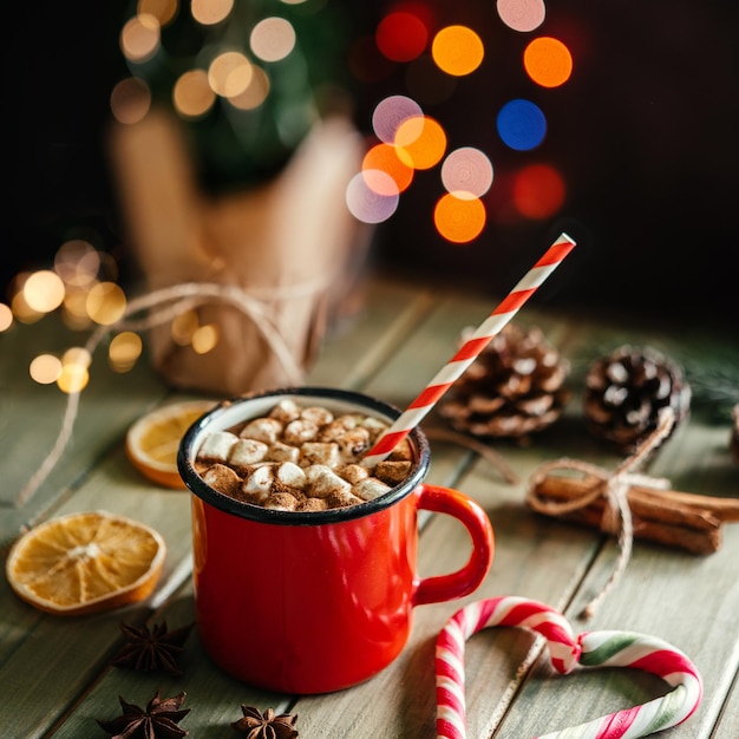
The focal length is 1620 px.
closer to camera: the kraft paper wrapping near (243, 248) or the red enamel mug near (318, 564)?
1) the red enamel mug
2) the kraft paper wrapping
1
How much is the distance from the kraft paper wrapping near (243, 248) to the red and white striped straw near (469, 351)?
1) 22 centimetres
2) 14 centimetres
1
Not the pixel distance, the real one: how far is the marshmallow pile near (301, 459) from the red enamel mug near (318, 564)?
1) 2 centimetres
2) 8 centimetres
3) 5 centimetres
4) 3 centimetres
3
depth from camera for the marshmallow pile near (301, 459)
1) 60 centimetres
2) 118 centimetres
1
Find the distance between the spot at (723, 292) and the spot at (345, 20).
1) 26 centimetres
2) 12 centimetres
1
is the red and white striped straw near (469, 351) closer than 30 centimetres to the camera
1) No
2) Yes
1
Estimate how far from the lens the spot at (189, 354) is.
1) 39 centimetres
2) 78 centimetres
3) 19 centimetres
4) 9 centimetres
2
